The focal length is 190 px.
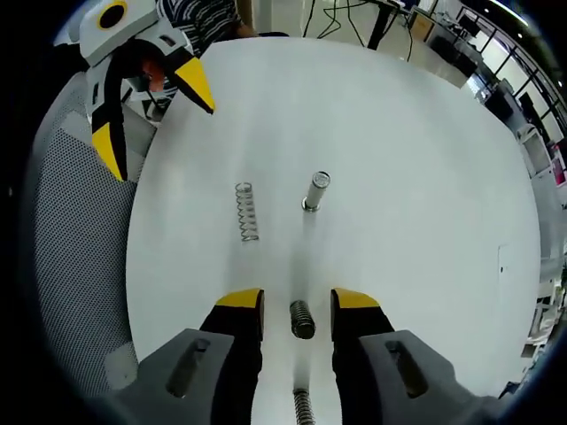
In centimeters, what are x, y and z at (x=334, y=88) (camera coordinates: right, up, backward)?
(6.4, 17.4, -22.5)

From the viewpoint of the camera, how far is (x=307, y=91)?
220mm

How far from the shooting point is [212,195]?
176 millimetres

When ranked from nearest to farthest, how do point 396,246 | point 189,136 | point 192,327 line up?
point 192,327, point 396,246, point 189,136

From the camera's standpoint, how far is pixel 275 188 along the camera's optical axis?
0.180 metres

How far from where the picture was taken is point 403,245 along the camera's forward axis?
0.168 meters

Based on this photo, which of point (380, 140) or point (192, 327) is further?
point (380, 140)

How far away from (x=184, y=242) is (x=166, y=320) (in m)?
0.089

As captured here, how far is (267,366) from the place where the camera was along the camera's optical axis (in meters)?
0.131

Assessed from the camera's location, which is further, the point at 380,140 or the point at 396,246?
the point at 380,140

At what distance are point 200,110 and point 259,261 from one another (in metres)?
0.209

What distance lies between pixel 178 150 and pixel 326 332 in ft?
0.829

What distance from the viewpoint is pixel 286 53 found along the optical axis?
0.253 metres

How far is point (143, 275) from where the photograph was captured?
0.487 feet

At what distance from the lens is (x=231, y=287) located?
0.153 m

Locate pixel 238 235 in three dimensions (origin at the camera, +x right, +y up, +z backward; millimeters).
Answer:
(-47, -23, -166)

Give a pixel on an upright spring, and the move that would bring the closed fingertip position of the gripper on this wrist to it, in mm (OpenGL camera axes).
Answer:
[302, 319], offset (4, -9, 18)

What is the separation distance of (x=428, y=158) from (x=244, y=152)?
0.241m
